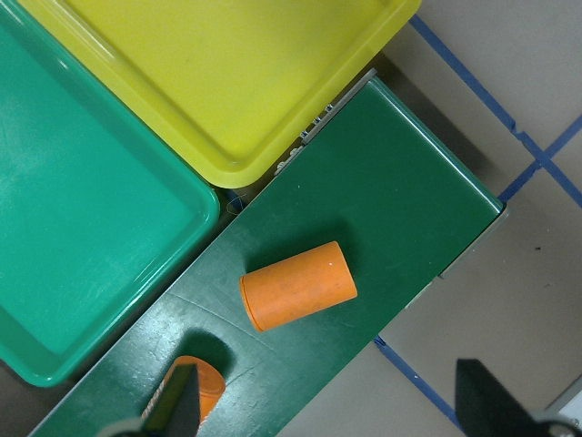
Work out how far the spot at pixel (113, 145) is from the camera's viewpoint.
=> roughly 39.6 centimeters
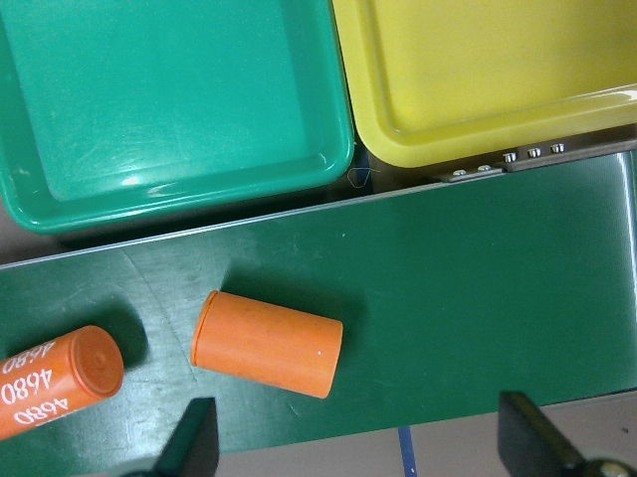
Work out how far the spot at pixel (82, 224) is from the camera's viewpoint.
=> roughly 32.7 centimeters
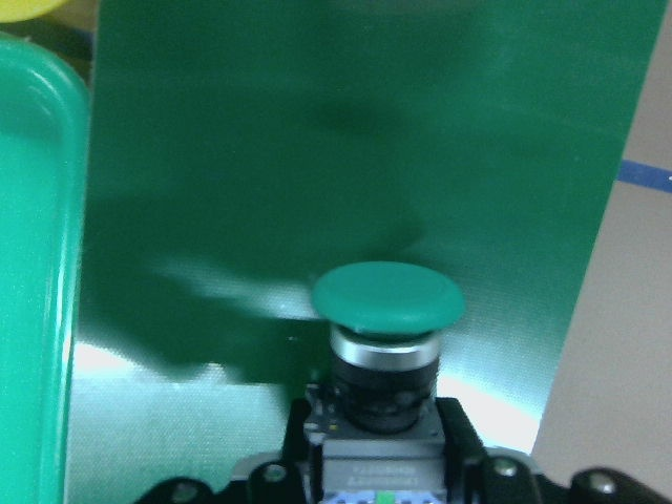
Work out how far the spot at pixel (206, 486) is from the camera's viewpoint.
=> roughly 10.7 centimeters
